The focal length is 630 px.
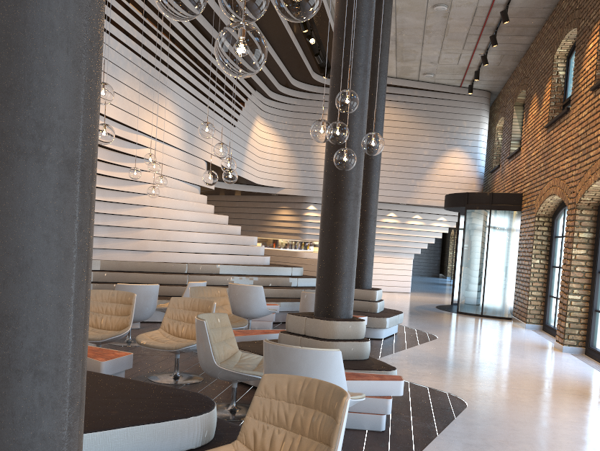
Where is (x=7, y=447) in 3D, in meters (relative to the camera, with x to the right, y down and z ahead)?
(-0.32, 0.24, 0.68)

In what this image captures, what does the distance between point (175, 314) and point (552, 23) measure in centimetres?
978

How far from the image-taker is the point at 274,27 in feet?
44.3

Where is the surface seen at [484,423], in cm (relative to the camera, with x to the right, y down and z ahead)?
(153, 164, 512)

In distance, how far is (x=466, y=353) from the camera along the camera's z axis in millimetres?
8745

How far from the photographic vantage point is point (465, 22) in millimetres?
13433

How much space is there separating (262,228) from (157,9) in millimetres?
10148

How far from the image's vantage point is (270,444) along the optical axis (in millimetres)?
2914

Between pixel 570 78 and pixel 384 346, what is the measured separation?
6.43 metres

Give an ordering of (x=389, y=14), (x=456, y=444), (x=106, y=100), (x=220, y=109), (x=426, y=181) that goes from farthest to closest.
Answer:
(x=426, y=181) → (x=220, y=109) → (x=389, y=14) → (x=106, y=100) → (x=456, y=444)

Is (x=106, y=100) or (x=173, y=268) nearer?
(x=106, y=100)

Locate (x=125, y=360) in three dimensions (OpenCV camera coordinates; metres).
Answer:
(-1.44, 1.11, 5.19)

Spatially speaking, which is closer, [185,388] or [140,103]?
[185,388]

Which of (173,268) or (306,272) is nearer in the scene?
(173,268)

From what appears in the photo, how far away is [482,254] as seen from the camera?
46.2 feet

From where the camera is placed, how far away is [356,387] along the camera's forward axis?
480 cm

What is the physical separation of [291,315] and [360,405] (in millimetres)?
1410

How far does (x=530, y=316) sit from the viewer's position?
12251 mm

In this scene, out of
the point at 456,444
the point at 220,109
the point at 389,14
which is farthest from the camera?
the point at 220,109

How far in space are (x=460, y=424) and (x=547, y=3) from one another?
9680 mm

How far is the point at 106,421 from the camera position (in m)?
2.77

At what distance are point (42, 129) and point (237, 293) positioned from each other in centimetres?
814

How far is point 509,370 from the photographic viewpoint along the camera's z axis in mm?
7625
